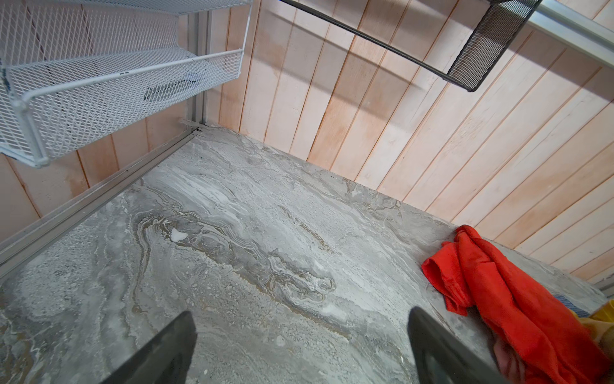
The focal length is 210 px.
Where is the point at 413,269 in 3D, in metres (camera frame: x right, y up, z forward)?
(0.203, -0.122, 0.388)

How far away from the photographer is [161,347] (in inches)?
2.83

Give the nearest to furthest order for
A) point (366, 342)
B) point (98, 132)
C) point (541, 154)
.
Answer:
point (98, 132)
point (366, 342)
point (541, 154)

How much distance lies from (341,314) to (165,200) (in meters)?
0.289

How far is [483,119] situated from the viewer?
0.450m

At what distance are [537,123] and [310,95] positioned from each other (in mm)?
467

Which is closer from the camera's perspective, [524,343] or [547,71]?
[524,343]

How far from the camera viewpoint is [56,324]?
18.9 centimetres

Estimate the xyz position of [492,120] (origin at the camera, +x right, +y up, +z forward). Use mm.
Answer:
(399, 150, 447)

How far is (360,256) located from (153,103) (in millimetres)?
347

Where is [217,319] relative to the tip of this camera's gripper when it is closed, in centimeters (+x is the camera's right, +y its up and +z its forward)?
(-9.0, -7.2, 13.7)

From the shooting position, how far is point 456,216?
0.574m

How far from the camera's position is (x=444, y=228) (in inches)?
20.55

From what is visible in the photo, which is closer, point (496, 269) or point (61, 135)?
point (61, 135)

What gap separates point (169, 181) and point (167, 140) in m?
0.182

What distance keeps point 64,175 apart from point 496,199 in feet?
2.774

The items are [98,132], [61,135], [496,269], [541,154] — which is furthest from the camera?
[541,154]

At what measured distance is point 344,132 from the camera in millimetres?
505

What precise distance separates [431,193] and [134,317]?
0.613 meters

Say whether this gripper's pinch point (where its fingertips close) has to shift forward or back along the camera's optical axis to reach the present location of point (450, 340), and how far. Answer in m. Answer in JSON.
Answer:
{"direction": "back", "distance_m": 0.023}

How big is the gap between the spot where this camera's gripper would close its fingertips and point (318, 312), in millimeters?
200

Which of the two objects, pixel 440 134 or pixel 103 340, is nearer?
pixel 103 340

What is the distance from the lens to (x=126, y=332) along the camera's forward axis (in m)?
0.200

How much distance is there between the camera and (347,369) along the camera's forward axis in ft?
0.788

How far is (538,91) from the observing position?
1.345 ft

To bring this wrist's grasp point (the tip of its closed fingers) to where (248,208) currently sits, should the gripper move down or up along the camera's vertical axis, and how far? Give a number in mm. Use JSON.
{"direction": "up", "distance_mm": 33}

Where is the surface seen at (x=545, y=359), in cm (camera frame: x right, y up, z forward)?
(29.4, -18.2, 25.8)
